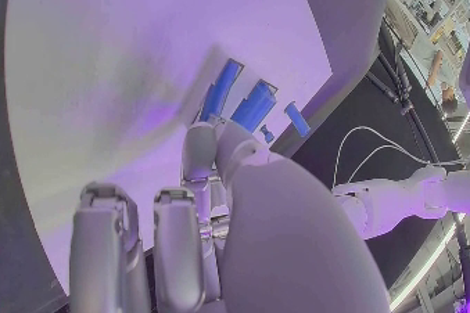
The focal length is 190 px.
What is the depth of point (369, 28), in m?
0.267
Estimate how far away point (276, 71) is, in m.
0.183
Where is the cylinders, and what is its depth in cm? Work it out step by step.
Pixel: (253, 104)
Opposite edges: (245, 98), (267, 115)
Apparent size = √((267 - 245)² + (115 - 98)²) = 28 px
True size ≈ 2.3 cm
Distance = focal length × true size / apparent size = 190 × 2.3 / 28 = 15.6 cm
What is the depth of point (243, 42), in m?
0.122
